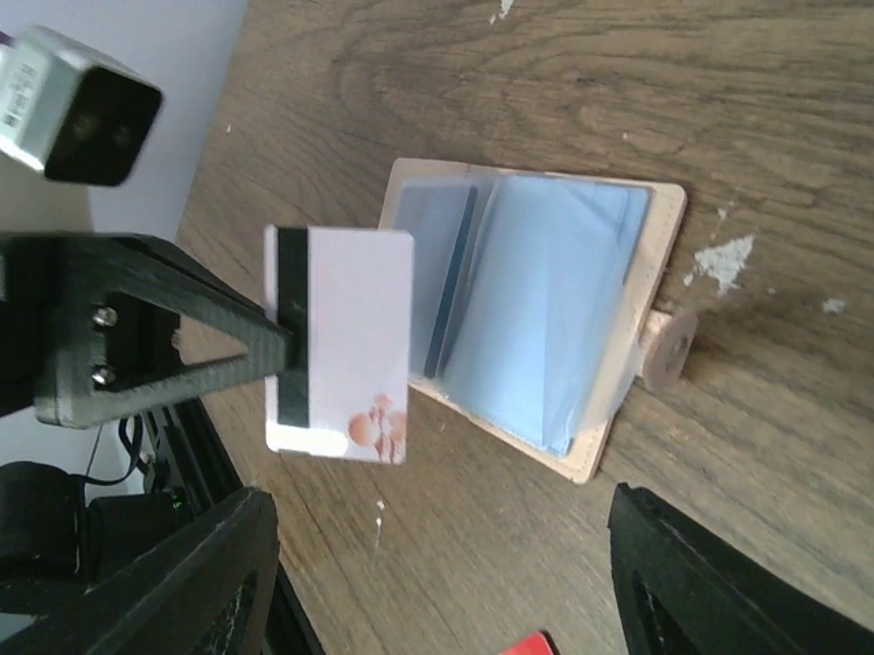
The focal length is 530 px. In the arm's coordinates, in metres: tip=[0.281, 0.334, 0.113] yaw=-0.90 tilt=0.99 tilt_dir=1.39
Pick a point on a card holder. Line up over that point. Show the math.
Card holder: pixel (523, 255)
Going straight down, the gripper lands at: (673, 496)
Gap right in the image: about -0.044 m
Gap up in the image: about 0.087 m
Image right, in the arm's axes = (cos(yaw), sin(yaw)) = (cos(-0.90), sin(-0.90)) = (0.622, -0.783)
Image up, in the arm's axes = (-sin(yaw), cos(yaw)) = (0.783, 0.622)
Move = gap right * image right + gap up * image up = -0.044 * (0.622, -0.783) + 0.087 * (0.783, 0.622) = (0.041, 0.089) m
Goal = tip + move = (0.281, 0.334) + (0.041, 0.089) = (0.322, 0.423) m
Length of the move = sqrt(0.041^2 + 0.089^2) = 0.098 m
Lined up before the move (within 0.02 m)? 0.098 >= 0.02, so no
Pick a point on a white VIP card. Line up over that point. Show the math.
White VIP card: pixel (337, 285)
Going straight down, the gripper lands at: (673, 496)
Gap right in the image: about -0.084 m
Gap up in the image: about 0.071 m
Image right, in the arm's axes = (cos(yaw), sin(yaw)) = (cos(-0.90), sin(-0.90)) = (0.622, -0.783)
Image up, in the arm's axes = (-sin(yaw), cos(yaw)) = (0.783, 0.622)
Move = gap right * image right + gap up * image up = -0.084 * (0.622, -0.783) + 0.071 * (0.783, 0.622) = (0.003, 0.110) m
Goal = tip + move = (0.281, 0.334) + (0.003, 0.110) = (0.284, 0.444) m
Length of the move = sqrt(0.003^2 + 0.110^2) = 0.110 m
Lined up before the move (within 0.02 m)? 0.110 >= 0.02, so no
